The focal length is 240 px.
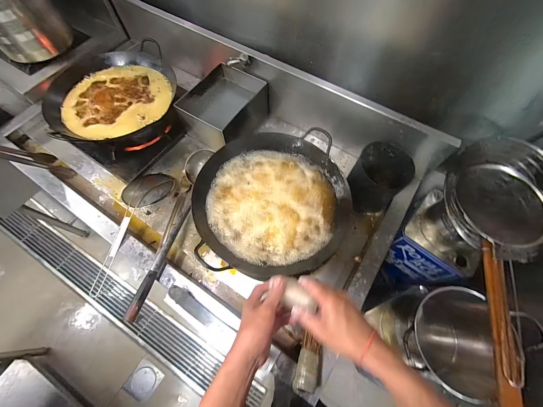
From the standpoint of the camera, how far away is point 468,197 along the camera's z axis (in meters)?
0.74

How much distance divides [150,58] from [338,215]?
3.099 feet

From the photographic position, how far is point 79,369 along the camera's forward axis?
1327mm

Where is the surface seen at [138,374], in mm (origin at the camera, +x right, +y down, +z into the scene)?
(-720, 923, 1285)

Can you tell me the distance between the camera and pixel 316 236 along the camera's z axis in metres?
0.66

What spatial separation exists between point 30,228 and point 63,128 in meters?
1.20

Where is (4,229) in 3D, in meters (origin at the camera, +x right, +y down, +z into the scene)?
(-1.678, 0.163, 1.496)

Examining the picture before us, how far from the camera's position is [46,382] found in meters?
1.17

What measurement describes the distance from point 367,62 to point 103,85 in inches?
83.00

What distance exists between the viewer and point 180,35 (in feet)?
3.31

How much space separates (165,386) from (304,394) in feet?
3.69

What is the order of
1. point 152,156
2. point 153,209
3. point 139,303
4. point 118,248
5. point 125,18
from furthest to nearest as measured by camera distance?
1. point 125,18
2. point 152,156
3. point 153,209
4. point 118,248
5. point 139,303

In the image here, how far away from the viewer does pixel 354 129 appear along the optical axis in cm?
85.3

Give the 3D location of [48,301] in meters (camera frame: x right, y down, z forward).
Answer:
(-1.295, 0.572, 1.383)

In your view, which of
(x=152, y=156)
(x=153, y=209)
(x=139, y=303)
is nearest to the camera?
(x=139, y=303)

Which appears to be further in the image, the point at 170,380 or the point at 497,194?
the point at 170,380

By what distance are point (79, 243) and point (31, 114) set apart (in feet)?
3.19

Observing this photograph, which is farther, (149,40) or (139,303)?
(149,40)

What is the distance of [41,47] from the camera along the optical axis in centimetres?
102.0

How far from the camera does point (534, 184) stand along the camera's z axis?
2.197 ft

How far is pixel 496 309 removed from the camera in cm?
52.4

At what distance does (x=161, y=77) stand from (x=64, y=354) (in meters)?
1.59

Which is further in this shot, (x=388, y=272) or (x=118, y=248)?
(x=388, y=272)
